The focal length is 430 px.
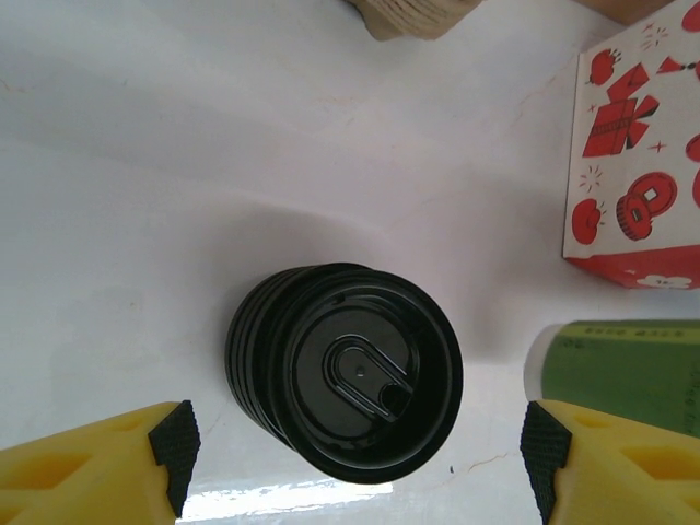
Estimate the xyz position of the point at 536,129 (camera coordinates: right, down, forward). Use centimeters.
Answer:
(16.1, -11.5, 37.0)

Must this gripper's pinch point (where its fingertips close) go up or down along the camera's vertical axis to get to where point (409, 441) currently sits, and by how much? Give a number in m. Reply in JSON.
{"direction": "down", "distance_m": 0.044}

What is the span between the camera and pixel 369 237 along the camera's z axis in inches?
10.92

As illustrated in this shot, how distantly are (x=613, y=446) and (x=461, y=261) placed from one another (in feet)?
0.821

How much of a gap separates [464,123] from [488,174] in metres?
0.044

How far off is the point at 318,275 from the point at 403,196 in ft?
0.404

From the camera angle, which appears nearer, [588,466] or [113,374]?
[588,466]

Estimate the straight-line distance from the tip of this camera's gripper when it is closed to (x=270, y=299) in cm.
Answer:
10.3

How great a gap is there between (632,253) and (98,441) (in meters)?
0.360

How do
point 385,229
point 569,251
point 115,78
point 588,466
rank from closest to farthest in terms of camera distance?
point 588,466, point 115,78, point 385,229, point 569,251

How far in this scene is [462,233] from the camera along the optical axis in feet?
1.041

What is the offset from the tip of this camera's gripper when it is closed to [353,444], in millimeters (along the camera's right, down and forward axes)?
(0, 45, 93)

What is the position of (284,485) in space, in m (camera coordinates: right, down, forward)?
(-0.036, 0.123, 0.236)

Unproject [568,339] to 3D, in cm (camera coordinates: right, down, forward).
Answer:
(12.1, 4.3, 23.7)

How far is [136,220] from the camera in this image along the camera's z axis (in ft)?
0.697

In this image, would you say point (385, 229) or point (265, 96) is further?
point (385, 229)

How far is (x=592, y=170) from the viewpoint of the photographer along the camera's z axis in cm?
36.7

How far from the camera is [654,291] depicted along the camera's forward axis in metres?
0.439

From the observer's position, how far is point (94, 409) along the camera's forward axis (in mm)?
196

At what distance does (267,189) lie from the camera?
0.247 metres

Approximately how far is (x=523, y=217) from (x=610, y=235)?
6.8cm

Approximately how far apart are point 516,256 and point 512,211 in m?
0.036

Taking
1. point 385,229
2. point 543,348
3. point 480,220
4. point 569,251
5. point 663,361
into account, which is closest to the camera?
point 663,361

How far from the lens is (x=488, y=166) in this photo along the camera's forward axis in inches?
13.28

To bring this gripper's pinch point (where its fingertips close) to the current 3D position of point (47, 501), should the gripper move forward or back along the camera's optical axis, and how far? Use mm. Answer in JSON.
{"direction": "back", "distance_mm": 37}

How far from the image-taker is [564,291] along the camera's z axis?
36.9 cm

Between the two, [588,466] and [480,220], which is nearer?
[588,466]
